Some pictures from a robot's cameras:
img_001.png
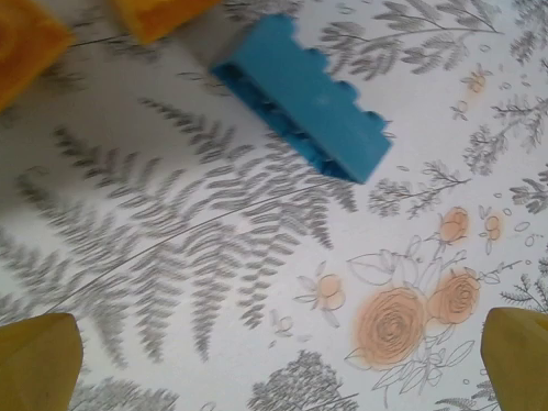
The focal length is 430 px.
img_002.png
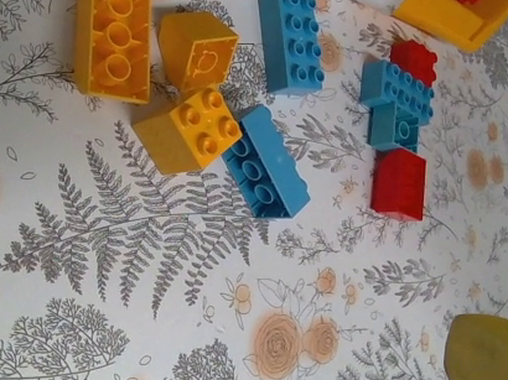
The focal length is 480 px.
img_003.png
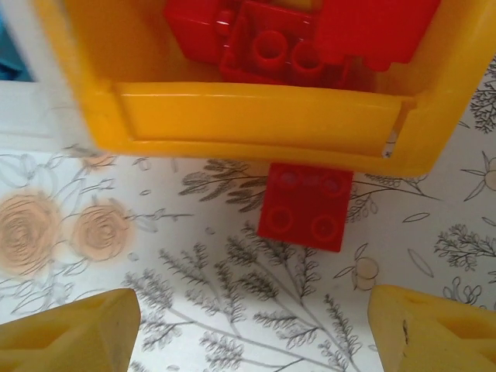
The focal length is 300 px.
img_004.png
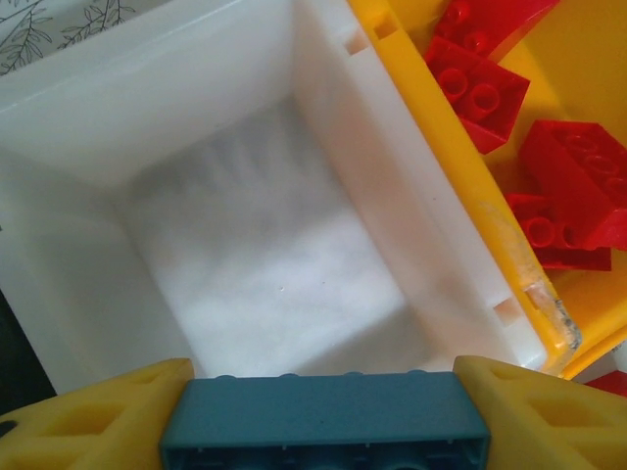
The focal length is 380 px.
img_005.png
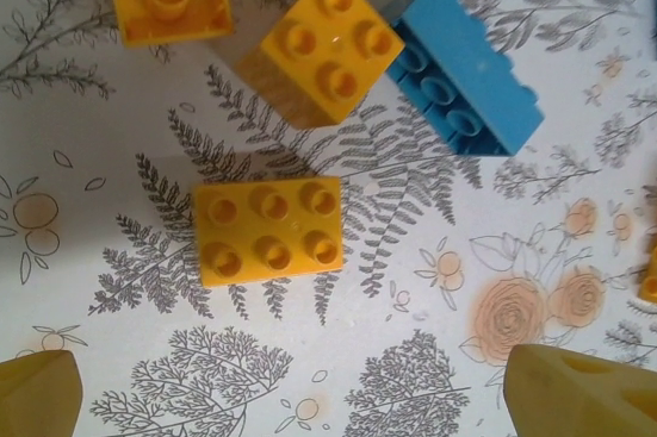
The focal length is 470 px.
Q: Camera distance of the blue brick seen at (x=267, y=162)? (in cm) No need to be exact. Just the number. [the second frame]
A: 26
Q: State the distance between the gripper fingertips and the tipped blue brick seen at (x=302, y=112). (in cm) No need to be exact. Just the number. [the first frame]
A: 7
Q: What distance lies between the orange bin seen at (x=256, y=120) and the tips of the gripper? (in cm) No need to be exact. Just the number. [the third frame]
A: 6
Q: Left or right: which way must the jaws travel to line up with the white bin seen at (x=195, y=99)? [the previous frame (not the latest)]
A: left
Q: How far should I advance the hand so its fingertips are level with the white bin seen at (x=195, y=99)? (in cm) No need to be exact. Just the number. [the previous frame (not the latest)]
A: 8
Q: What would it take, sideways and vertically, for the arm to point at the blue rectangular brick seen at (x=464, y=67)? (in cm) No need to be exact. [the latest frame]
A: right by 6; up by 4
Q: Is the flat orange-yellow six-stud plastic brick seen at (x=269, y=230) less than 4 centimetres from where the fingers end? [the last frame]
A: no
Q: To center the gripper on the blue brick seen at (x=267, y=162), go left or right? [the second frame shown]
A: right
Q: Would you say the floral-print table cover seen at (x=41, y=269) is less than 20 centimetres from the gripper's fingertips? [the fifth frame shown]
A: yes
